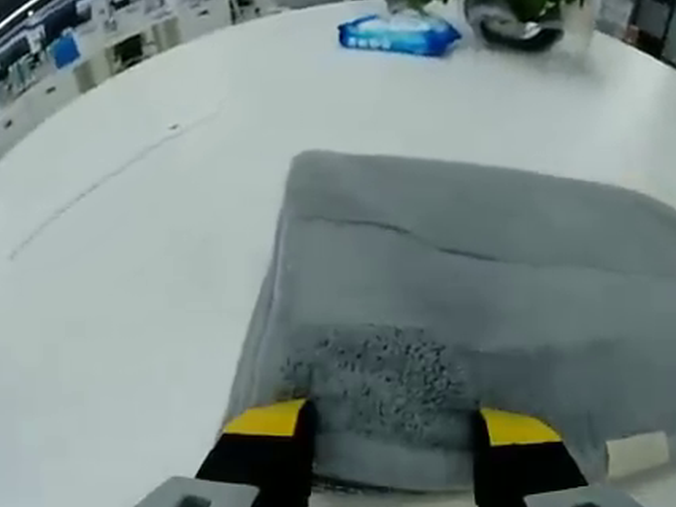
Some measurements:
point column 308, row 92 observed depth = 13.4 inches
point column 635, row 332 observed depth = 4.2 inches
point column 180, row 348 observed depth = 6.1 inches
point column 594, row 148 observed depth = 9.7 inches
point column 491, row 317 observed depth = 4.9 inches
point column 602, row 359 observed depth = 4.1 inches
